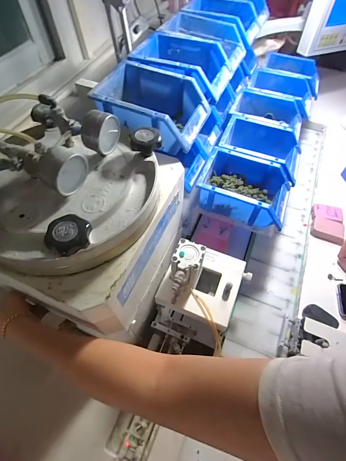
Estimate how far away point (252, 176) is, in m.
0.477
